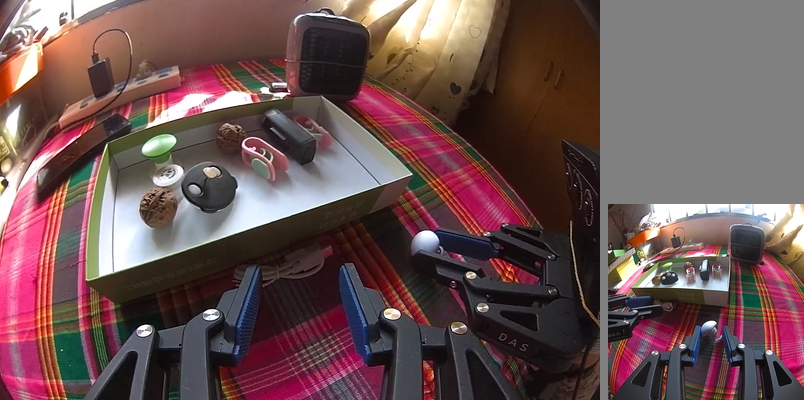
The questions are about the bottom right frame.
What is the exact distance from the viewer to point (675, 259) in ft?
0.85

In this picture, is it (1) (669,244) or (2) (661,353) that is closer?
(2) (661,353)

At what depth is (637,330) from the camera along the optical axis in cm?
14.2

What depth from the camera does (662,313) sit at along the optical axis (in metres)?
0.14

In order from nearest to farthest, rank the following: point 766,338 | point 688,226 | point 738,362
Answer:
point 738,362 < point 766,338 < point 688,226

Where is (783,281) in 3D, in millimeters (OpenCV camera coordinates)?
(225, -62, 195)

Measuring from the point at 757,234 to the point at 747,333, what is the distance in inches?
10.27

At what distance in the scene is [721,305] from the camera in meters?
0.16

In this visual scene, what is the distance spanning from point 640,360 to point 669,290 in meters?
0.14

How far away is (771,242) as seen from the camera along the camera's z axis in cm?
32.9

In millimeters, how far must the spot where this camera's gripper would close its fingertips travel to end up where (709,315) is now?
31

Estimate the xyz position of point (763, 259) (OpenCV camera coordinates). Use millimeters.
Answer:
(234, -178, 304)

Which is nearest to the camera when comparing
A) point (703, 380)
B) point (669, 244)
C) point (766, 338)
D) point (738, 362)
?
point (738, 362)

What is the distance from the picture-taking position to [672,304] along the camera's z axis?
6.89 inches

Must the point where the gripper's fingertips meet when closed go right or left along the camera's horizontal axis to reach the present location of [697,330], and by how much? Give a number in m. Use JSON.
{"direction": "left", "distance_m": 0.018}

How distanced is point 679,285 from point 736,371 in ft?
0.67

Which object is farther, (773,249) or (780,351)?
(773,249)

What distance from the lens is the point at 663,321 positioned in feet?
0.50

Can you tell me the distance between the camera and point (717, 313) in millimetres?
153

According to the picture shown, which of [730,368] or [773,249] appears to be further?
[773,249]

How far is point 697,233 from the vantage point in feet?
1.59

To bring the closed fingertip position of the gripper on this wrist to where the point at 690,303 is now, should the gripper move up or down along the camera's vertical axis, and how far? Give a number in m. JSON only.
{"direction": "up", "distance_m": 0.037}

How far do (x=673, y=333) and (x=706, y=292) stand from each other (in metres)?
0.08

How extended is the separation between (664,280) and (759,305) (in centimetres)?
21.6

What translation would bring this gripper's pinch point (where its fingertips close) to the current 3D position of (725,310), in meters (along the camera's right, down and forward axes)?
(0.025, -0.028, 0.028)

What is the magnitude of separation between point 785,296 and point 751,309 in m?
0.11

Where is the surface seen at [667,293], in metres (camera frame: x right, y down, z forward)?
(-0.073, -0.016, 0.164)
